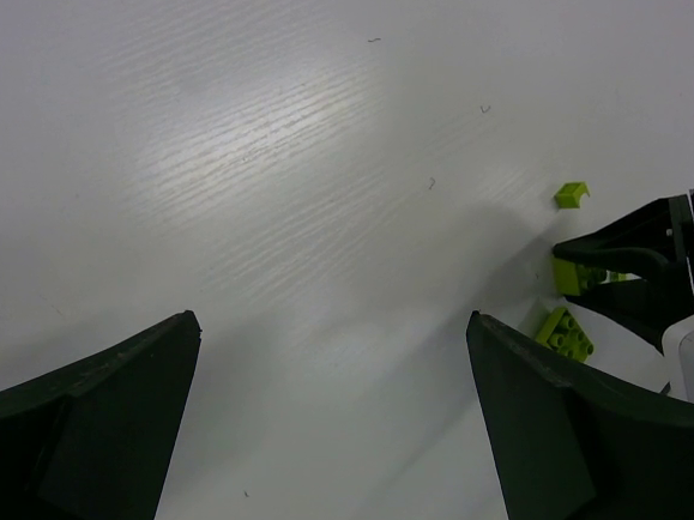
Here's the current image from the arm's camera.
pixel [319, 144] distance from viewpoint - 250 mm
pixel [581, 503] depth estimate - 78 mm
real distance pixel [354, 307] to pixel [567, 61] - 244 mm
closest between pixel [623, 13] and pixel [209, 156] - pixel [209, 156]
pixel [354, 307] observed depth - 266 mm
